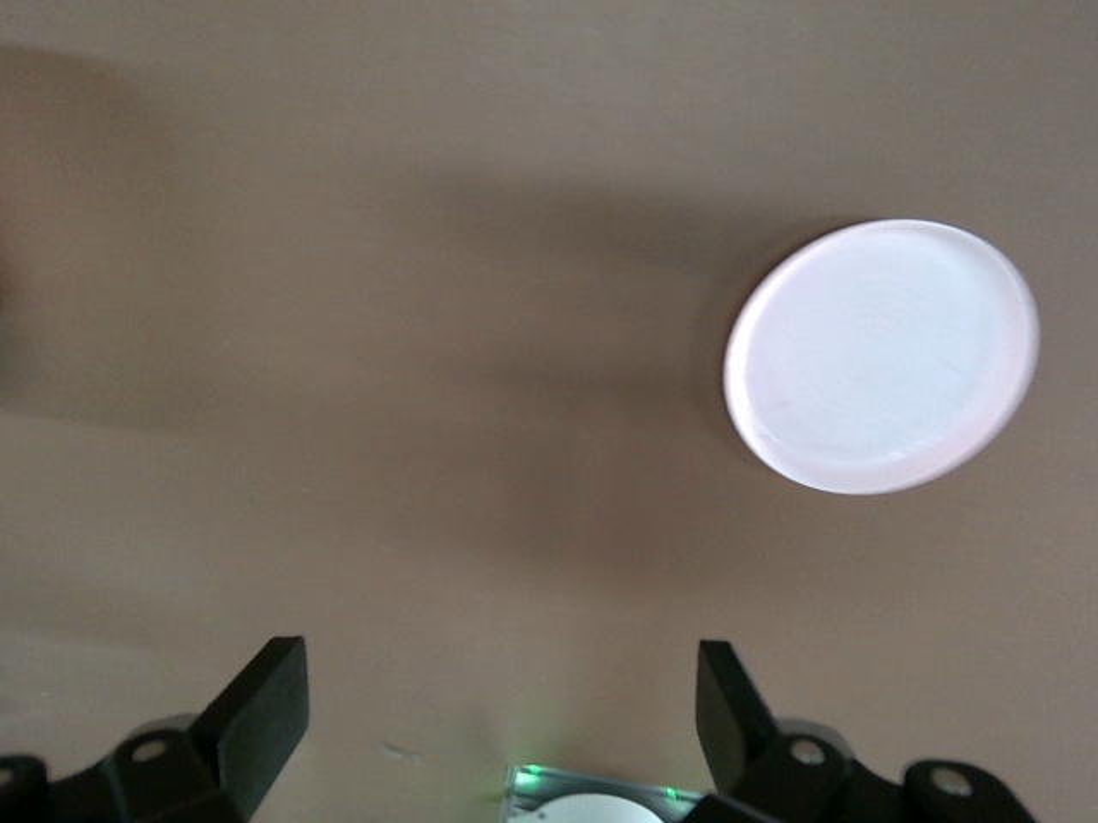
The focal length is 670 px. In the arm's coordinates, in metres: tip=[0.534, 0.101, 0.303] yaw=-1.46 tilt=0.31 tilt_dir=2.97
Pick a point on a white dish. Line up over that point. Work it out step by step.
White dish: pixel (882, 355)
Where the gripper would land: (572, 319)
Offset right in the picture ~ 0.203 m
Offset up in the picture ~ -0.020 m
Picture right, in the arm's axes = (cos(yaw), sin(yaw)) = (cos(-1.46), sin(-1.46)) = (0.111, -0.994)
Picture up, in the arm's axes = (-sin(yaw), cos(yaw)) = (0.994, 0.111)
Move = offset right * picture right + offset up * picture up = 0.203 * (0.111, -0.994) + (-0.020) * (0.994, 0.111) = (0.003, -0.204) m
Goal = tip + move = (0.534, 0.101) + (0.003, -0.204) = (0.537, -0.103) m
Distance to move = sqrt(0.003**2 + (-0.204)**2) = 0.204 m
Lined up to begin with (within 0.02 m)? 0.204 >= 0.02, so no
